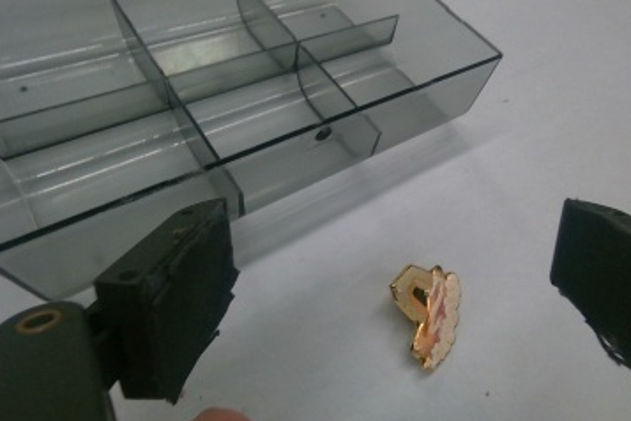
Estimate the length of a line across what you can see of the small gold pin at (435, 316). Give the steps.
True span ≈ 3.1 cm
Edges: (419, 268), (448, 353)
Span in the image = √((448 - 419)² + (353 - 268)²) = 90 px
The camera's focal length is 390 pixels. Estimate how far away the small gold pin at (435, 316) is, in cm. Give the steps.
Depth = focal length · true span / span in the image = 390 · 3.1 / 90 = 13.4 cm
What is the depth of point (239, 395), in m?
0.118
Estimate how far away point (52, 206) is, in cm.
13.6
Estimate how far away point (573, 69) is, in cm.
24.5
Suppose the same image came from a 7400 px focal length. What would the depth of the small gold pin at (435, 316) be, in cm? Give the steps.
Depth = focal length · true span / span in the image = 7400 · 3.1 / 90 = 254.9 cm
